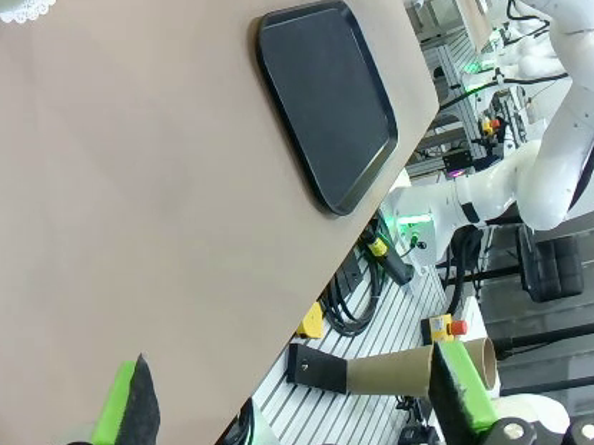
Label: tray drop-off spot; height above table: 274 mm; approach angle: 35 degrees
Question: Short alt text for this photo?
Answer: Robot gripper's view of a workbench

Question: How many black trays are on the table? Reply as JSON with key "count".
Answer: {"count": 1}

Question: Find which of the surface at (x=285, y=128) and the surface at (x=189, y=395) lies farther from the camera.
Answer: The surface at (x=285, y=128).

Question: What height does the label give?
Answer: The label gives a height of 274 mm above the table.

Question: how far away is the tray at (x=327, y=98) from the camera in this shot
In inches, please.
Answer: Approx. 26.9 inches.

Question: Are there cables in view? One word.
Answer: Yes

Question: In this image, is the surface at (x=239, y=143) over 8.7 inches away from the camera?
Answer: Yes.

Question: Checking: how far is the surface at (x=473, y=79) from my camera right now in inches?
Answer: Approx. 103.7 inches.

